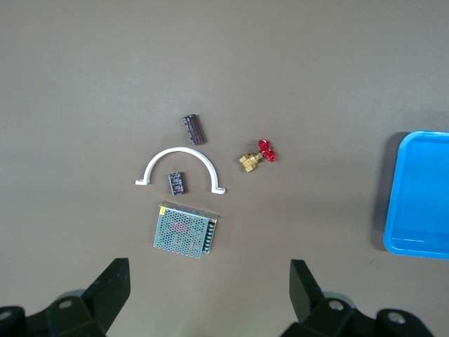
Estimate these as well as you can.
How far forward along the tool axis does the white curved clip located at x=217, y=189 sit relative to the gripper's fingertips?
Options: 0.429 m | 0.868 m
0.429 m
